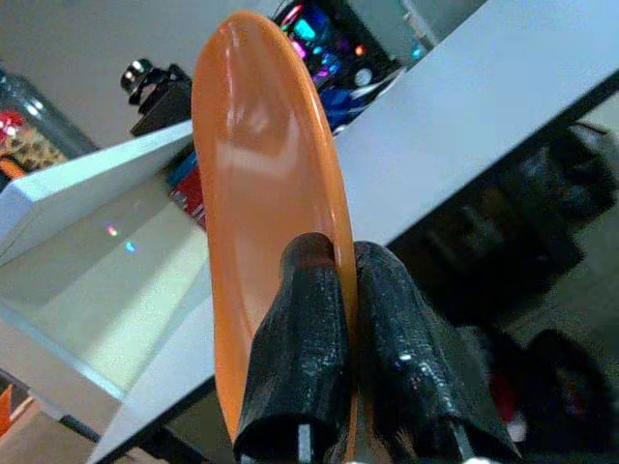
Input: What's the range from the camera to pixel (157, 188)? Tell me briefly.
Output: The camera sees pixel (157, 188) at a depth of 1.064 m.
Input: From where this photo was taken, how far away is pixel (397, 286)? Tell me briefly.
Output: In camera coordinates, pixel (397, 286) has a depth of 0.071 m.
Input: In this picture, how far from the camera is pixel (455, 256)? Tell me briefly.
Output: The camera is separated from pixel (455, 256) by 0.857 m.
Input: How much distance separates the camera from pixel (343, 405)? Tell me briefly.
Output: In this image, the depth of pixel (343, 405) is roughly 0.060 m.
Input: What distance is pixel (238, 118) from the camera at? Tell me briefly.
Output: Pixel (238, 118) appears at a camera distance of 0.164 m.
